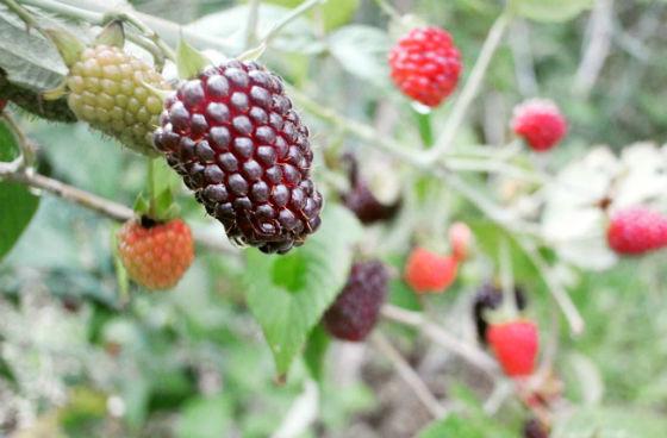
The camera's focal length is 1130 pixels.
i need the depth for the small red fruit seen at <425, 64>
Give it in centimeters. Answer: 21.9 cm.
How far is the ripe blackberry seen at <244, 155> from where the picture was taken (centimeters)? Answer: 15.8 cm.
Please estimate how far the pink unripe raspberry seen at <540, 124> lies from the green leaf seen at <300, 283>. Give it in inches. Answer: 3.9 in.
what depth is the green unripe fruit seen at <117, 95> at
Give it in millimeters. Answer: 164 mm.
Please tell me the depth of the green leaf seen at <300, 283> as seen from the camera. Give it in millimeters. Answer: 227 mm.
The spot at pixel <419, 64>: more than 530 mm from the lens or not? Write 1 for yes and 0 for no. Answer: 0
